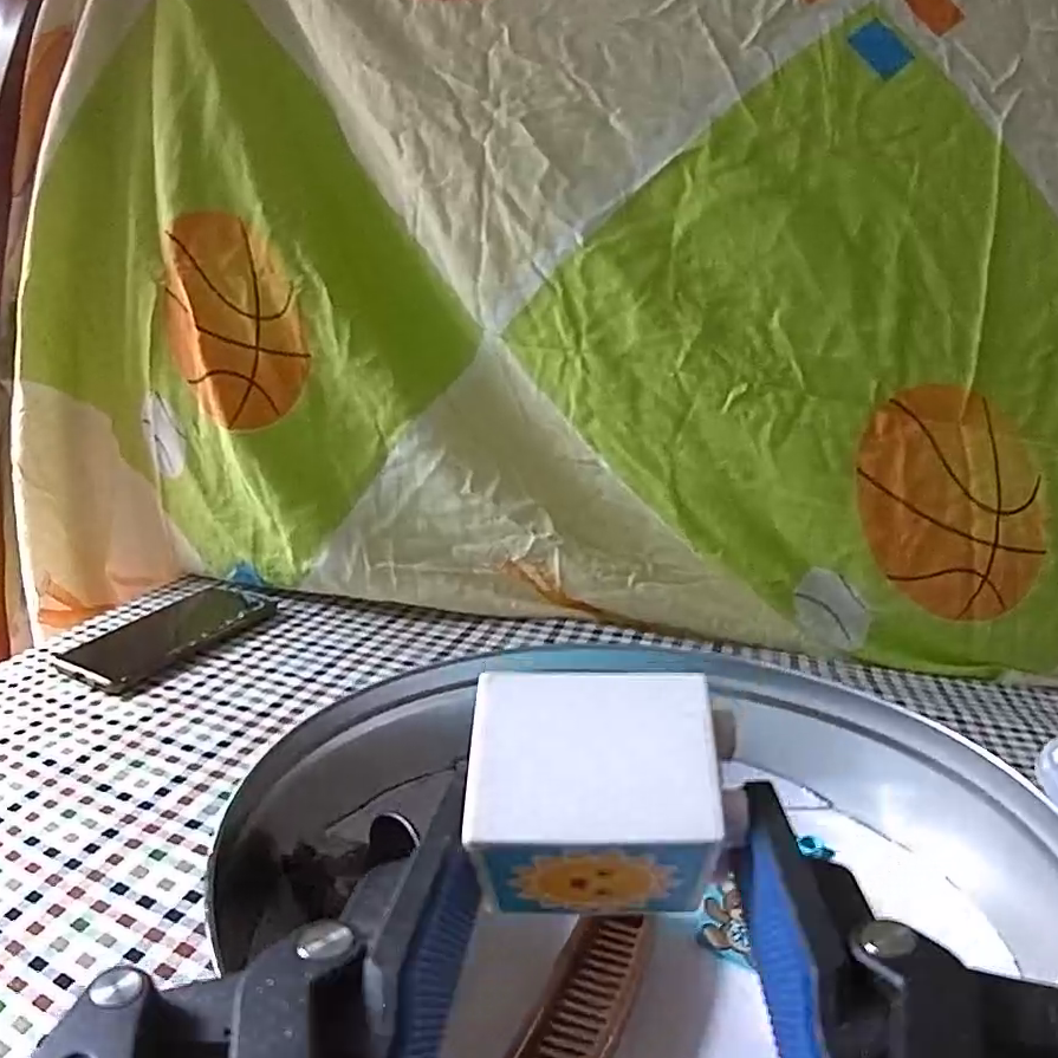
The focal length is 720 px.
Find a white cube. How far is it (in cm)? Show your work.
Position in the image: (594, 771)
Edges: (465, 793), (721, 793)
Apparent size = 721 − 465 = 256 px
Physical size ≈ 3.8 cm
Distance = focal length × physical size ÷ apparent size = 720 × 3.8 ÷ 256 = 10.7 cm
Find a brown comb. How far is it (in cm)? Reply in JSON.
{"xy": [572, 1019], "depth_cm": 17.7}
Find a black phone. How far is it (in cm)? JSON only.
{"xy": [168, 635], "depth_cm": 40.4}
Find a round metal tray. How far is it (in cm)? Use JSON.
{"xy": [925, 759], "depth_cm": 27.0}
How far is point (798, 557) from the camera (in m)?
0.474
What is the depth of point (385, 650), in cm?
44.3
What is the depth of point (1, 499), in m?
0.476
